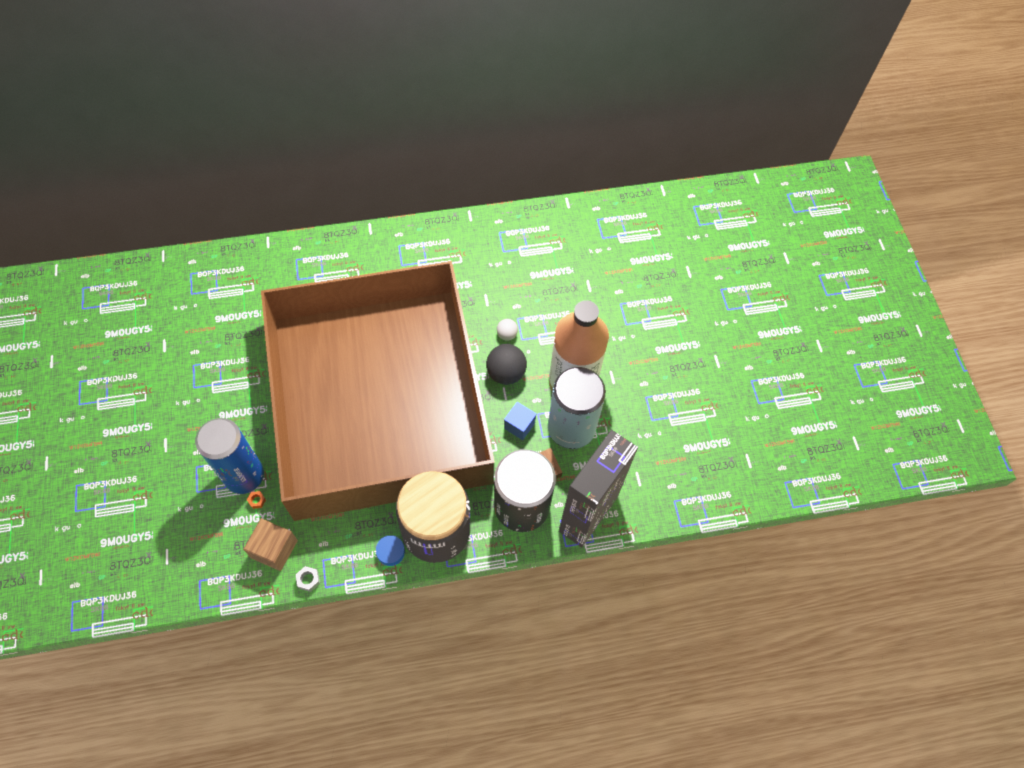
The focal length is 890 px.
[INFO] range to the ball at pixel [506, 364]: 120cm.
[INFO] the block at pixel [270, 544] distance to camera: 109cm.
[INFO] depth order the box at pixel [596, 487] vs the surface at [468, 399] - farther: The surface at [468, 399].
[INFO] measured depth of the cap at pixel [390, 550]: 112cm.
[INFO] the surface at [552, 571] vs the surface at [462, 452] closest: The surface at [462, 452].
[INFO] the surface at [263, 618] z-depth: 193cm.
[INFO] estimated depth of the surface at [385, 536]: 115cm.
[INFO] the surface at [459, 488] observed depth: 106cm.
